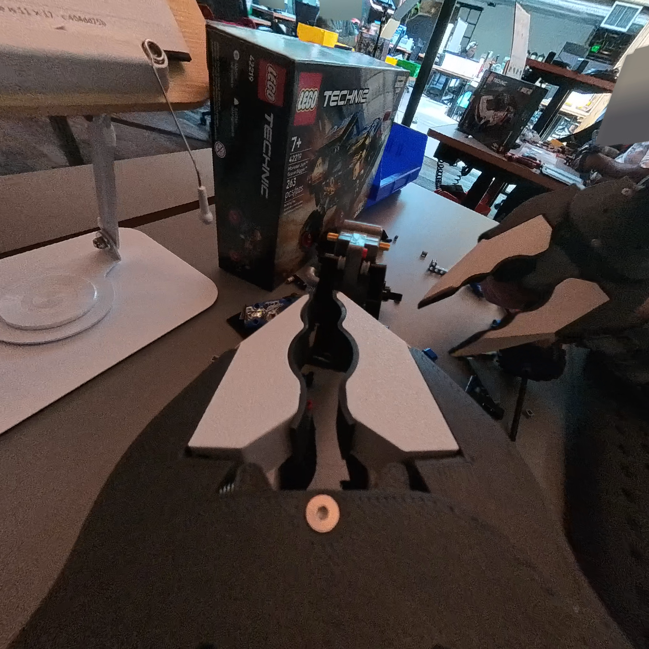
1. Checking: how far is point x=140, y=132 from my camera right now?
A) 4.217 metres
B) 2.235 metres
B
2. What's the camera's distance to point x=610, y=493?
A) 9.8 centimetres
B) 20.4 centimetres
B
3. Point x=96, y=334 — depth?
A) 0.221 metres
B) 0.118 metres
A
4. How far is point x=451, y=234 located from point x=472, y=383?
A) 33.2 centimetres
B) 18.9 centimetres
A
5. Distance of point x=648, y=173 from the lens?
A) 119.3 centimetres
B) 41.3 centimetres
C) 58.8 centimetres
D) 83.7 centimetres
A
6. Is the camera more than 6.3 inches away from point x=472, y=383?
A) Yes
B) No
A
